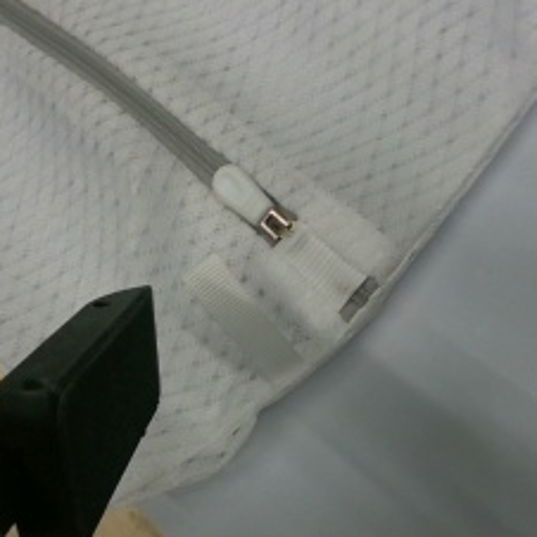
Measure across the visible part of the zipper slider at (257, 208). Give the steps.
Real size ≈ 2.8 cm
Endpoints: (217, 171), (285, 235)
Apparent size = √((285 - 217)² + (235 - 171)²) = 93 px
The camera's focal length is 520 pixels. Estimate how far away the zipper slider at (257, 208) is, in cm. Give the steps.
Depth = focal length × real size / apparent size = 520 × 2.8 / 93 = 15.7 cm
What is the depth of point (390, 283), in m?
0.143
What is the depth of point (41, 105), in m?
0.173
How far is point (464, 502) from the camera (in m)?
0.135
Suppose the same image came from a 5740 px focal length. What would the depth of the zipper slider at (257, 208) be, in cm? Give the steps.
Depth = focal length × real size / apparent size = 5740 × 2.8 / 93 = 172.8 cm
